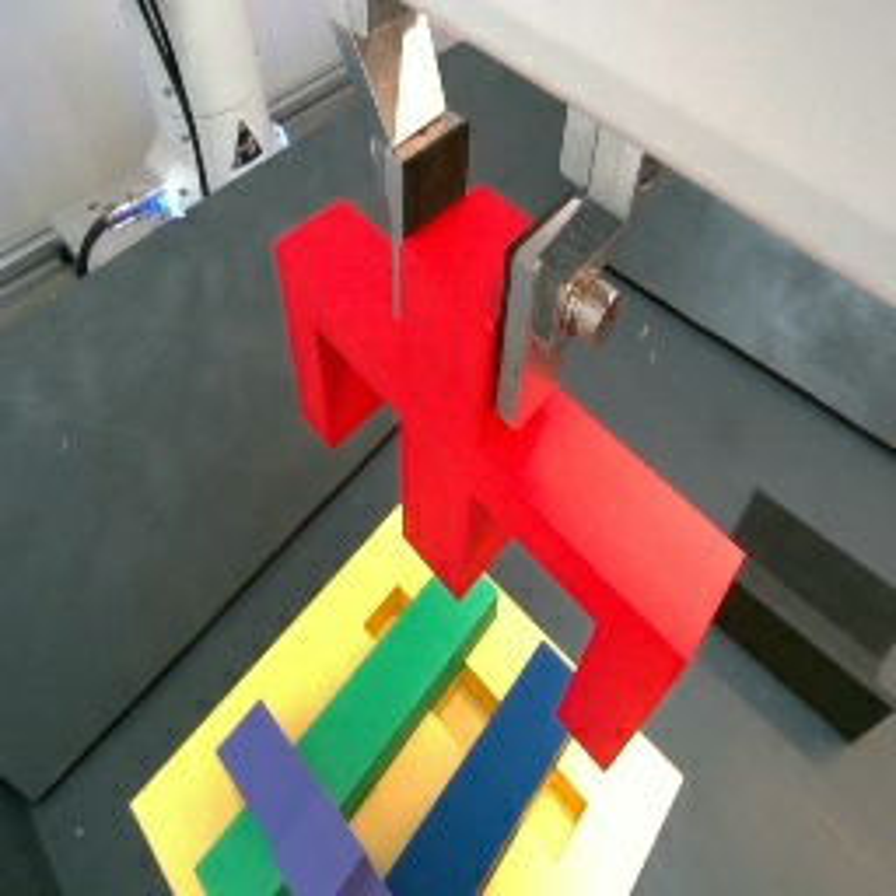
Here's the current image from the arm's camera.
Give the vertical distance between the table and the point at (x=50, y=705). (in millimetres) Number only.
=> 36
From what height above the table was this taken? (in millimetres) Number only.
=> 394
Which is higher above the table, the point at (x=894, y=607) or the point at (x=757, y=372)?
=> point at (x=894, y=607)
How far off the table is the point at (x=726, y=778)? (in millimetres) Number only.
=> 0
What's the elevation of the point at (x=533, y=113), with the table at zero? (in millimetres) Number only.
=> 100
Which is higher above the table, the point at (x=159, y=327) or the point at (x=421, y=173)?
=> point at (x=421, y=173)
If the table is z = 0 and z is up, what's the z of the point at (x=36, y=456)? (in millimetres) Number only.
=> 115
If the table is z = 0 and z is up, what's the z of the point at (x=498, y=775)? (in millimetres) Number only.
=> 82
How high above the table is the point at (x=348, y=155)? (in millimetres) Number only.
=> 141
